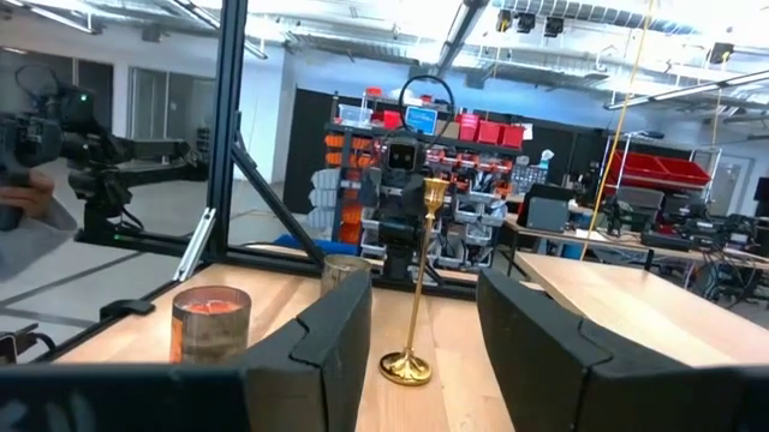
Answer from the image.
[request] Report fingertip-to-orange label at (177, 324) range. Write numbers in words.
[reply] Three hundred fifty-seven millimetres
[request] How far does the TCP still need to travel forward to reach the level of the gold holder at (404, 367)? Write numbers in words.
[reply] Two hundred ninety-four millimetres
